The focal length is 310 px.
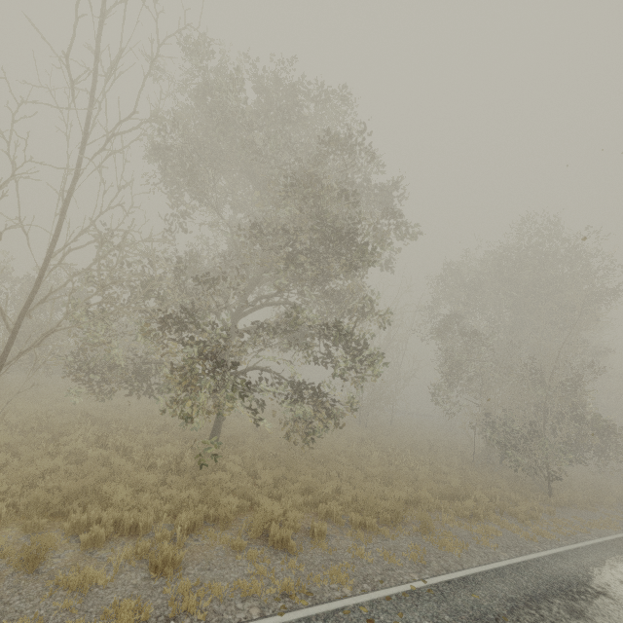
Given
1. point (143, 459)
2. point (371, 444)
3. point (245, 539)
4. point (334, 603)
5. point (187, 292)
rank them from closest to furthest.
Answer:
1. point (334, 603)
2. point (245, 539)
3. point (143, 459)
4. point (187, 292)
5. point (371, 444)

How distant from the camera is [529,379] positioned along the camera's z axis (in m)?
19.3

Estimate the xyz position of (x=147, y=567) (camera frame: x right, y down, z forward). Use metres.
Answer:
(-3.07, 4.79, 5.84)

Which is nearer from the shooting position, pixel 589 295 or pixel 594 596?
pixel 594 596

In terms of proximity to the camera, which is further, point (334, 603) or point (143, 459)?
point (143, 459)

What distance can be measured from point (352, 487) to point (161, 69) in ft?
60.4

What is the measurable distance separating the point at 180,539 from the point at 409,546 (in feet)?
19.7

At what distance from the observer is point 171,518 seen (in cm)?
751

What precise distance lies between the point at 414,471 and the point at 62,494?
14.5m

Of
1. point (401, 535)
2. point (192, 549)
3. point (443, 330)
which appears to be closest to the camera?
point (192, 549)

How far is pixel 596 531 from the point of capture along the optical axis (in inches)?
507

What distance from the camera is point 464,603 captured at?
250 inches

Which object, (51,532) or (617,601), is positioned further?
(617,601)

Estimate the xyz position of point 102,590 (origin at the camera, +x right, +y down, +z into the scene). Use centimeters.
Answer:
(-343, 458, 512)

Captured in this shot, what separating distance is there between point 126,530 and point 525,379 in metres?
20.2

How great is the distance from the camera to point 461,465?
19234 millimetres

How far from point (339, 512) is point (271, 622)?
4.51 meters

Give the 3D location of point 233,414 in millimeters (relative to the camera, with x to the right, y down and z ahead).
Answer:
(-5310, 6959, 21109)

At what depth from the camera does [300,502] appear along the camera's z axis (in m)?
9.93

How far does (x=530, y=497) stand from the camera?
610 inches

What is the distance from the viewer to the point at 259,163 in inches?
510

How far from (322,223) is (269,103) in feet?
23.0

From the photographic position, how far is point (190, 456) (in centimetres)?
1061
